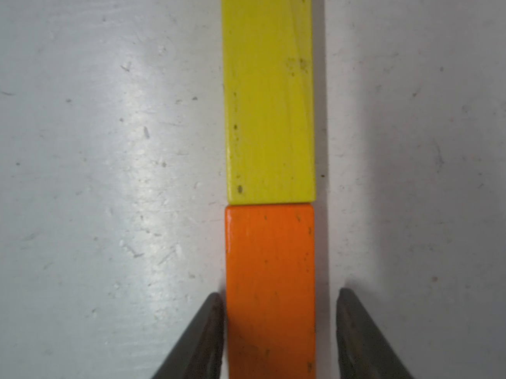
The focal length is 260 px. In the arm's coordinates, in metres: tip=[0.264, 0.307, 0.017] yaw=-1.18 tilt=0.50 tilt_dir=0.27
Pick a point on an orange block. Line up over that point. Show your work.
Orange block: pixel (269, 259)
Where the gripper would land: (273, 308)
Gap right in the picture ≈ -0.002 m
Gap up in the picture ≈ 0.020 m
Picture right, in the arm's axes = (cos(yaw), sin(yaw)) = (cos(-1.18), sin(-1.18)) = (0.381, -0.925)
Picture up, in the arm's axes = (-sin(yaw), cos(yaw)) = (0.925, 0.381)
Move = gap right · picture right + gap up · picture up = -0.002 · (0.381, -0.925) + 0.020 · (0.925, 0.381) = (0.018, 0.009) m
New position = tip + move = (0.264, 0.307) + (0.018, 0.009) = (0.282, 0.316) m
Length of the move = √(0.018² + 0.009²) = 0.02012 m
Lined up before moving (within 0.02 m)? 0.02012 ≥ 0.02, so no
